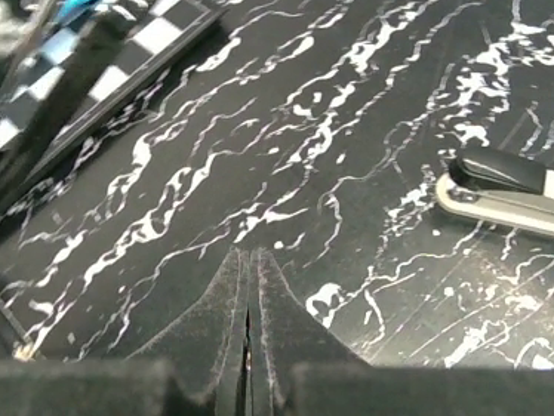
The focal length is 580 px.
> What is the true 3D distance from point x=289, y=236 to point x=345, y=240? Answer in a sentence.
The distance from point x=289, y=236 to point x=345, y=240 is 4.6 centimeters.
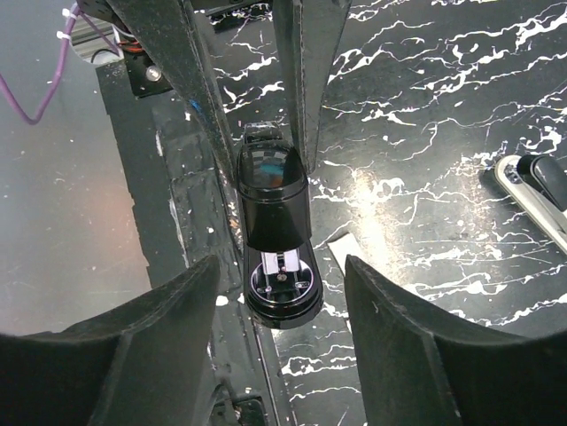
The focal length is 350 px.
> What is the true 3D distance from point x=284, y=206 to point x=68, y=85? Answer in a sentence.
The distance from point x=284, y=206 to point x=68, y=85 is 47.4 centimeters.
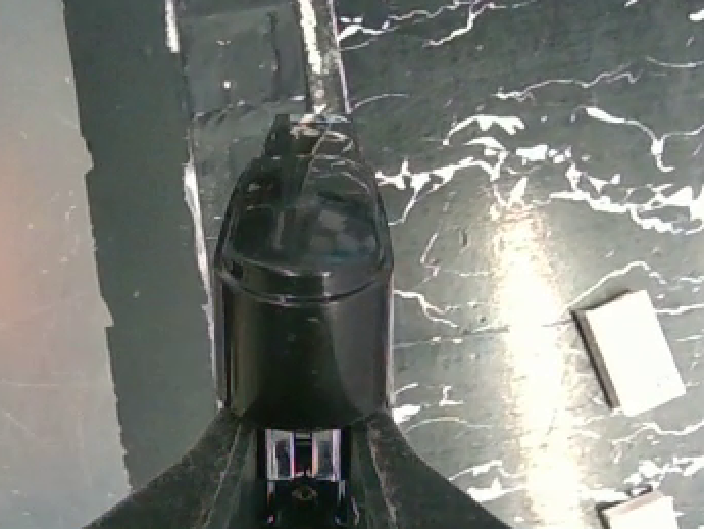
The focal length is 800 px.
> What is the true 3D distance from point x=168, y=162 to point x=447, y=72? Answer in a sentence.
The distance from point x=168, y=162 to point x=447, y=72 is 14.8 centimeters.
